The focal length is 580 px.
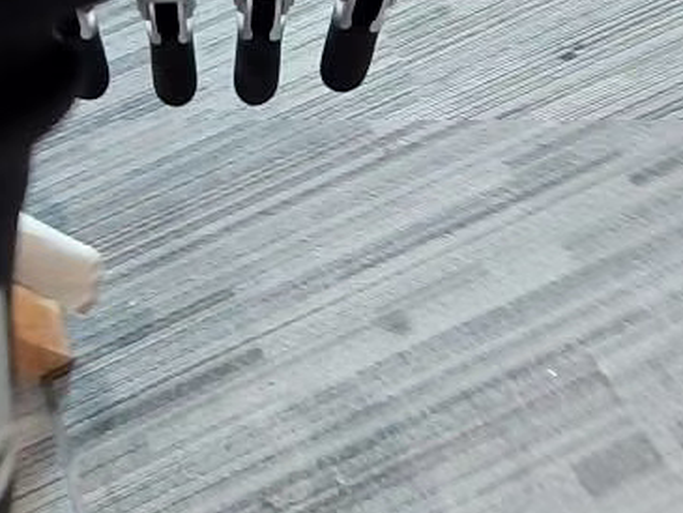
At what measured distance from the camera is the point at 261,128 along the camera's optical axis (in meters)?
0.64

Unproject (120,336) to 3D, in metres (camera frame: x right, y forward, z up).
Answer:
(-0.229, 0.586, -0.083)

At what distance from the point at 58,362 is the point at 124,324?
7.4 centimetres

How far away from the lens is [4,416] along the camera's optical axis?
6.07 inches

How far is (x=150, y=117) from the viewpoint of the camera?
0.64m

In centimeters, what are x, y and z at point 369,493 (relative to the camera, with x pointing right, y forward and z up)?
(2.3, 56.5, -21.6)

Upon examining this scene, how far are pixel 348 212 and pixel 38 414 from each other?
37.8 cm

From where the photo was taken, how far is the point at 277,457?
56.6 cm

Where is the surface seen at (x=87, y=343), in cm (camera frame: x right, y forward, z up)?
(-26.3, 58.2, -9.1)

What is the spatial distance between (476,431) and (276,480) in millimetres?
192

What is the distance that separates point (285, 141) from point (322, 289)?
0.560 feet

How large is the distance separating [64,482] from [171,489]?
0.10 m

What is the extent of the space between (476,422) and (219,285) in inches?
10.97

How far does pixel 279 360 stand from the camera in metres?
0.59

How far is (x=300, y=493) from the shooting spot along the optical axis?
0.56 meters

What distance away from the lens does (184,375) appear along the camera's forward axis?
0.58 meters

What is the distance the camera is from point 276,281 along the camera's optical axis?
609 mm

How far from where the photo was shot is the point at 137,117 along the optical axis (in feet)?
2.09
